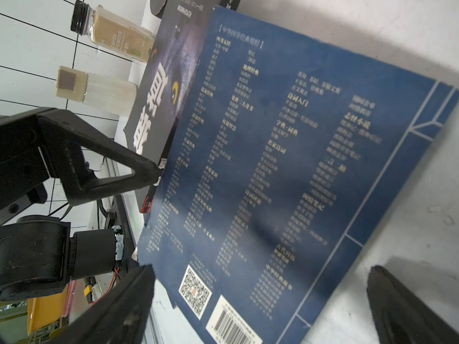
The alignment correction needed for the blue book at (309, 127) in the gripper's own frame is 2.3 centimeters to the right and 5.1 centimeters up.
The blue book lies ahead of the gripper tips, along the gripper axis, by 3.7 centimeters.
